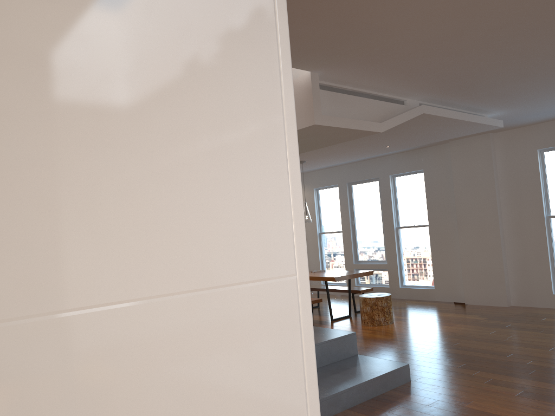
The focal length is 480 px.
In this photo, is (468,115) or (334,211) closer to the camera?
(468,115)

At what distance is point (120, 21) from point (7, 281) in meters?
0.39

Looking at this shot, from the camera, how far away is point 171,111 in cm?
74

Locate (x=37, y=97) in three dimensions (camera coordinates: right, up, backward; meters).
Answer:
(-0.31, 0.14, -0.62)

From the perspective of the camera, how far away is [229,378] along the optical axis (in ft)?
2.50

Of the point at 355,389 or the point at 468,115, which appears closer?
the point at 355,389

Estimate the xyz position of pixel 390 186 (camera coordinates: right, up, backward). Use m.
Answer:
(2.14, 0.42, -9.12)

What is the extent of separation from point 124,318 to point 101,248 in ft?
0.34

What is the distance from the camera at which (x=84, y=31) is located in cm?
66

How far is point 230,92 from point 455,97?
4.86 metres

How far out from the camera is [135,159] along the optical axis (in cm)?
69

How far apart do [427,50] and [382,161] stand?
565 centimetres

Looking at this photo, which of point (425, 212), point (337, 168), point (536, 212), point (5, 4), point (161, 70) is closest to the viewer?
point (5, 4)

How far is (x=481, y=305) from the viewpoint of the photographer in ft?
25.1

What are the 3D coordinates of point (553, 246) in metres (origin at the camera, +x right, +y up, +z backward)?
(4.04, -0.56, -7.04)

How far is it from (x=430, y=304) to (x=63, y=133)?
8205 mm

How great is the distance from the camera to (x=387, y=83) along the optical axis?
4.46 meters

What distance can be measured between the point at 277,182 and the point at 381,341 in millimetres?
5380

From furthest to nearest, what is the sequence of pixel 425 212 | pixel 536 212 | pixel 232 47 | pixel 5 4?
pixel 425 212, pixel 536 212, pixel 232 47, pixel 5 4

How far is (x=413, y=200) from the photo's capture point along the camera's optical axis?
29.1 feet

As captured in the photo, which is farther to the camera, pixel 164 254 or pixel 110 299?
pixel 164 254

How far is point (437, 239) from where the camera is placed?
838cm

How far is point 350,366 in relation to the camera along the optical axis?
14.2ft
